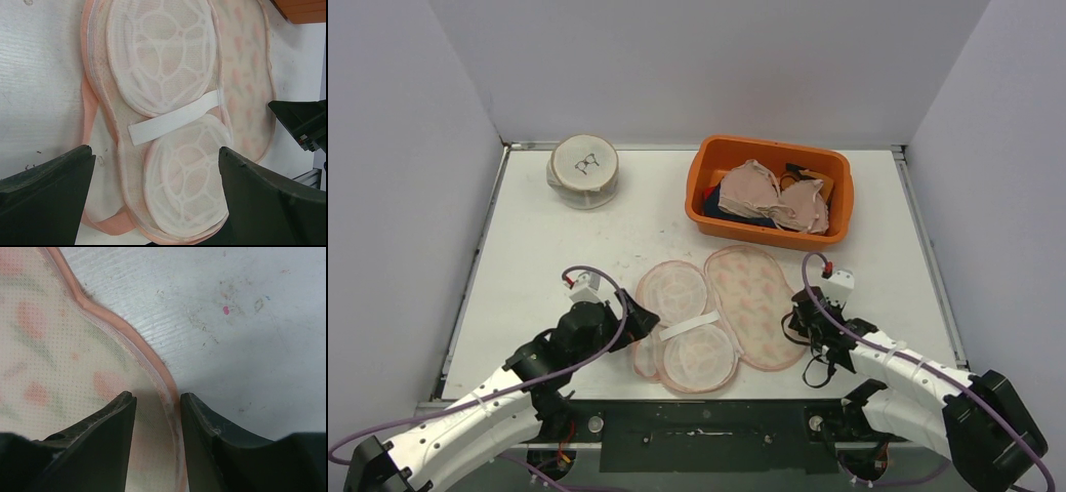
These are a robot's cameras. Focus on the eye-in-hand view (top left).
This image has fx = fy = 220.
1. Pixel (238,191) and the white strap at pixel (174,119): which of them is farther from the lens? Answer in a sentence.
Measured from the camera, the farther of pixel (238,191) and the white strap at pixel (174,119) is the white strap at pixel (174,119).
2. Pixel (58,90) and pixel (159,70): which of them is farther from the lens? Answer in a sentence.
Measured from the camera, the farther of pixel (58,90) and pixel (159,70) is pixel (159,70).
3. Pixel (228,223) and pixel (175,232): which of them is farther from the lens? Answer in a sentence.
Measured from the camera, the farther of pixel (228,223) and pixel (175,232) is pixel (228,223).
